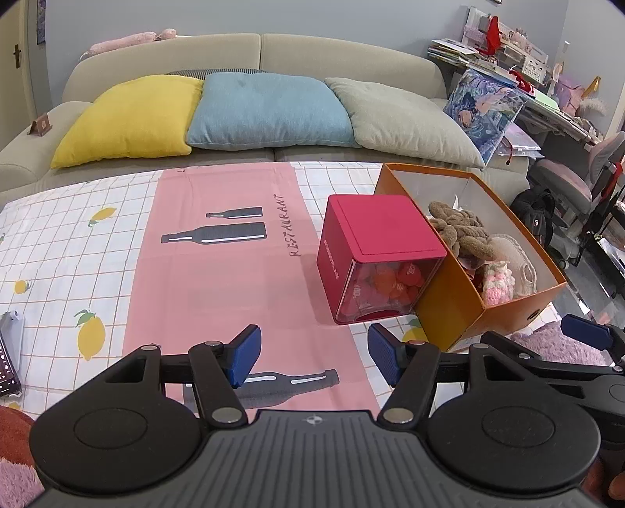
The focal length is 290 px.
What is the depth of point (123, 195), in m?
0.510
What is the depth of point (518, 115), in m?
1.095
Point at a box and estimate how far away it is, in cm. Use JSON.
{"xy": [381, 253], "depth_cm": 30.5}
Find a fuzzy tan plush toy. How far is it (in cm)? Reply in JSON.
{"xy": [463, 233], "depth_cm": 38.6}
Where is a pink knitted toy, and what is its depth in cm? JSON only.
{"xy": [498, 290], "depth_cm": 34.1}
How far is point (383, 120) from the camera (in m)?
0.706
